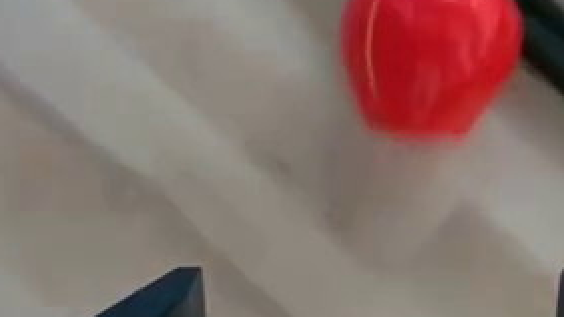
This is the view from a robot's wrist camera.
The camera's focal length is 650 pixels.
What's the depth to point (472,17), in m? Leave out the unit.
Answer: 0.195
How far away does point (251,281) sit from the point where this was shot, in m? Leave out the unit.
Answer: 0.237
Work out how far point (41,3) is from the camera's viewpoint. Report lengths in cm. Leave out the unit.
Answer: 26.1
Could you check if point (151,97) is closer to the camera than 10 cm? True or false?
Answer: false
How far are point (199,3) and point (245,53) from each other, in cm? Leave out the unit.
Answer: 2.7
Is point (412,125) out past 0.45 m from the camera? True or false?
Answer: false
